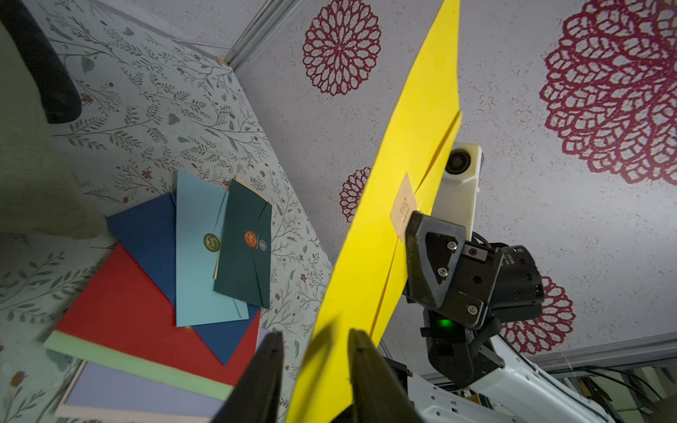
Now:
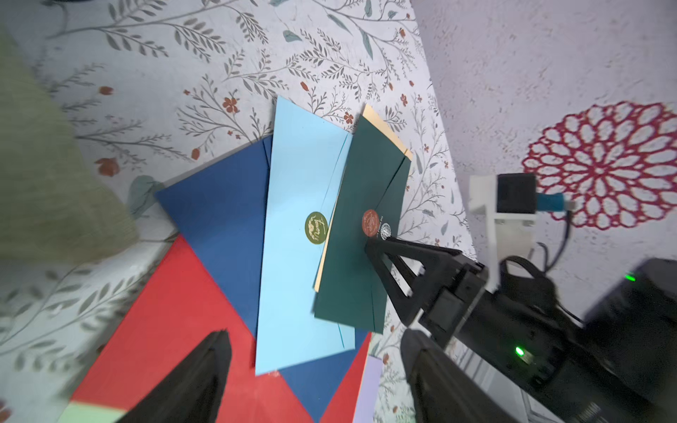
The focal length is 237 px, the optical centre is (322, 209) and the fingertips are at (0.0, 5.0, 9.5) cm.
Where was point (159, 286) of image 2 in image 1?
[106, 274]
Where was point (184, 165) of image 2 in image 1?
[118, 205]
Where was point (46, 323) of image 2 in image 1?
[28, 293]
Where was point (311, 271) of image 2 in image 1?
[211, 268]
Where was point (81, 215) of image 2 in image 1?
[89, 211]
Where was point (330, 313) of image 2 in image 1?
[227, 291]
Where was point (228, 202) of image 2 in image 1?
[149, 226]
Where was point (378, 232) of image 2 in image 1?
[257, 244]
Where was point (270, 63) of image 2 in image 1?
[170, 153]
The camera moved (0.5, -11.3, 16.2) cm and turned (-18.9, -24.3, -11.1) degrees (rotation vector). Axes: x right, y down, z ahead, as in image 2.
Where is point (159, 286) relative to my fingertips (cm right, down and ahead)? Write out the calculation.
Same point in image 1: (106, 274)
Lens distortion: small
Corrected for the turn = (106, 274) rotated by (18.9, 24.3, 11.1) degrees = (246, 164)
Shift in y = 164 − 286 = -122 px
Pixels from centre = 164 − 209 = -45 px
Depth = (focal length × move down − pixels from centre × move ahead) ÷ shift = (237 × (-11.3) − (-45) × 16.2) ÷ (-122) = (-2678.1 − (-729)) ÷ (-122) = -1949.1 ÷ (-122) = 16.0 cm
Right of the camera ≈ -11.0 cm
Down from the camera ≈ 4.9 cm
From the fingertips = (right, down, depth) − fingertips = (-11.0, 4.9, 16.0) − (0.0, 5.0, 9.5) = (-11.0, -0.1, 6.5) cm
Between the fingers? no
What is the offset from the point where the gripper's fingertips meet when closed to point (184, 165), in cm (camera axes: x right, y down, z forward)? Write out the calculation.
Same point in image 1: (118, 205)
Lens distortion: small
Corrected for the turn = (118, 205) rotated by (18.9, 24.3, 11.1) degrees = (254, 107)
Shift in x = 254 − 184 = 70 px
Pixels from centre = 254 − 322 = -68 px
Depth = (focal length × move right − pixels from centre × move ahead) ÷ shift = (237 × 0.5 − (-68) × 16.2) ÷ 70 = (118.5 − (-1101.6)) ÷ 70 = 1220.1 ÷ 70 = 17.4 cm
Right of the camera = (x − centre x) × depth ÷ focal length = (184 − 322) × 17.4 ÷ 237 = -10.1 cm
Down from the camera = (y − centre y) × depth ÷ focal length = (165 − 209) × 17.4 ÷ 237 = -3.2 cm
From the fingertips = (right, down, depth) − fingertips = (-10.1, -3.2, 17.4) − (0.0, 5.0, 9.5) = (-10.1, -8.2, 7.9) cm
Between the fingers? no
